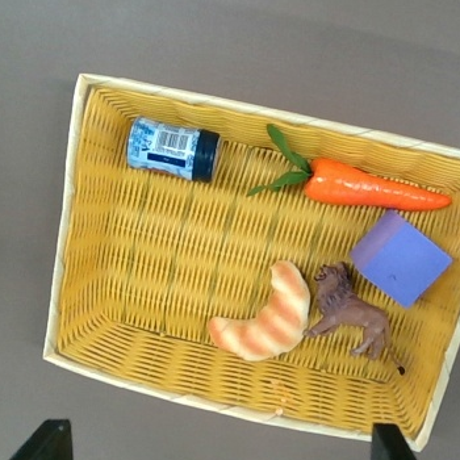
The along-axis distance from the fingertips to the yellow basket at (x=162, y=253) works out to 14.5 inches.
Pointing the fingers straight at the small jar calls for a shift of 2.2 inches left and 4.4 inches up.
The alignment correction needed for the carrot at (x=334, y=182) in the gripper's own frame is 3.2 inches right and 3.4 inches up.
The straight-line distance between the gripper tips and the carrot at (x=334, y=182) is 13.1 inches.
